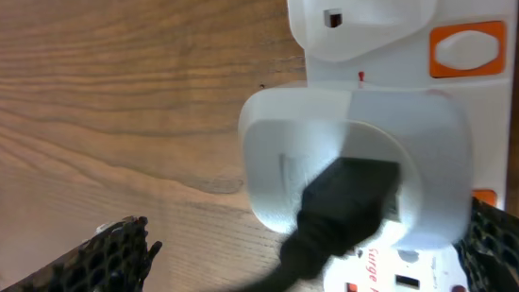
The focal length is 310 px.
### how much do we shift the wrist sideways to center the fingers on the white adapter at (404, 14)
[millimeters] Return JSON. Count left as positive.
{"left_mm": -36}

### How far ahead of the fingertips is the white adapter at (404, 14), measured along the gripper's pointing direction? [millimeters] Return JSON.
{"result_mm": 26}

